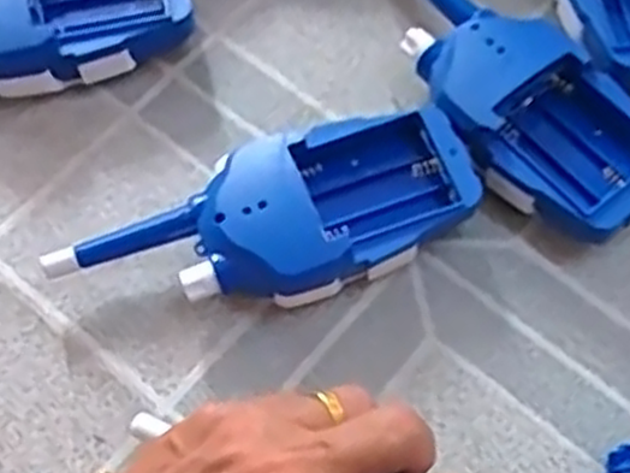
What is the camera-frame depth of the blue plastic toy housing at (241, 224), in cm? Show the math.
Opposite edges: (45, 275), (447, 118)
Physical size across the line of sight ≈ 16.9 cm
Apparent size = sqrt((447 - 45)^2 + (275 - 118)^2) = 432 px
Focal length ≈ 860 px
Distance from the camera = focal length * physical size / apparent size = 860 * 16.9 / 432 = 33.6 cm
